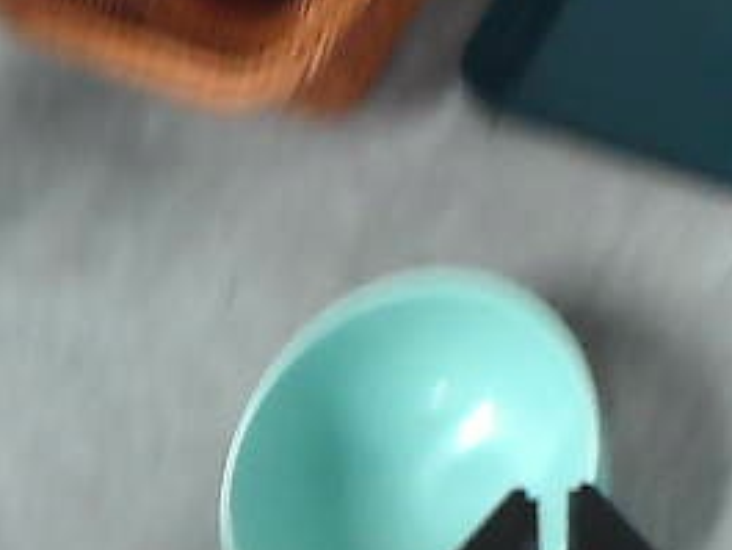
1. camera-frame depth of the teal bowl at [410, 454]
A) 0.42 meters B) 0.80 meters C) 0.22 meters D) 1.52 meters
A
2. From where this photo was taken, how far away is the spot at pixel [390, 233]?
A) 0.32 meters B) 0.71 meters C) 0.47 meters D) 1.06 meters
C
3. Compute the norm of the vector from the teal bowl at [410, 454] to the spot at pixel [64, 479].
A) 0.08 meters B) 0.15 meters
B
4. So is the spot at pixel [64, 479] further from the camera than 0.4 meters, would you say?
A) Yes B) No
A
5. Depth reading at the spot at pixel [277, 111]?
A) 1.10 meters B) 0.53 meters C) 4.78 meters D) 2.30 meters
B
